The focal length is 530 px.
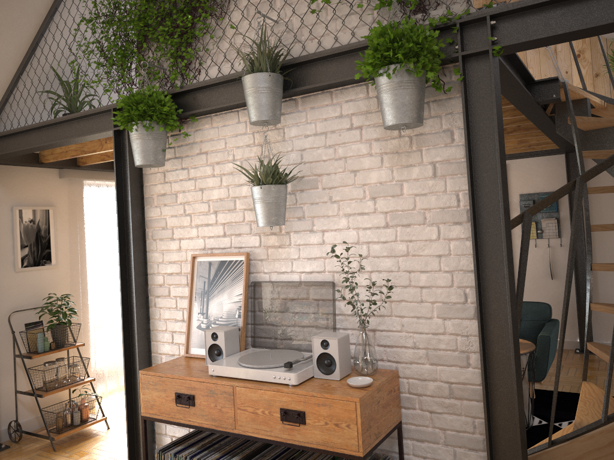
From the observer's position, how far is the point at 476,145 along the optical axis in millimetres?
2289

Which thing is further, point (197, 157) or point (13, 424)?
point (13, 424)

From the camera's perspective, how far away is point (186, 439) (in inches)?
112

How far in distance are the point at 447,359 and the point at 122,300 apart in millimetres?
2052

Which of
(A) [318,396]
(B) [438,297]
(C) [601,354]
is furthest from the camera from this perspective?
(C) [601,354]

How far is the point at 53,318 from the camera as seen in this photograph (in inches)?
195

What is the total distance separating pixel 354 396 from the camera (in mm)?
2147

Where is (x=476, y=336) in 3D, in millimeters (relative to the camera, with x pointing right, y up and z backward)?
(743, -569, -2331)

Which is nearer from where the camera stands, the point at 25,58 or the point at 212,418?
the point at 212,418

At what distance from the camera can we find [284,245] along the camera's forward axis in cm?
285

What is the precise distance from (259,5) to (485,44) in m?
1.29

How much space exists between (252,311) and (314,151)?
94 centimetres

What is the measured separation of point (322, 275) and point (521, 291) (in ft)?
3.11

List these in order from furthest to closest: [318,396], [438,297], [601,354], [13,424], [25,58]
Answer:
[13,424]
[25,58]
[601,354]
[438,297]
[318,396]

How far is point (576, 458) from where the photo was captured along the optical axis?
223cm

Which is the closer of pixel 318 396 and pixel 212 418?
pixel 318 396

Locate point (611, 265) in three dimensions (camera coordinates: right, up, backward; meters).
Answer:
(1.75, -0.33, -3.05)

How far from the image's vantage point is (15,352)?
15.2 ft

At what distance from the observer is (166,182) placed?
3.29 meters

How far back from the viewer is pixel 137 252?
132 inches

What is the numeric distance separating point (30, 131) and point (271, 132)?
7.05 ft

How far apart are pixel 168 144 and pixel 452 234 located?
66.8 inches

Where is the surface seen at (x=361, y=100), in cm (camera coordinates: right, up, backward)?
(27, 53, -262)
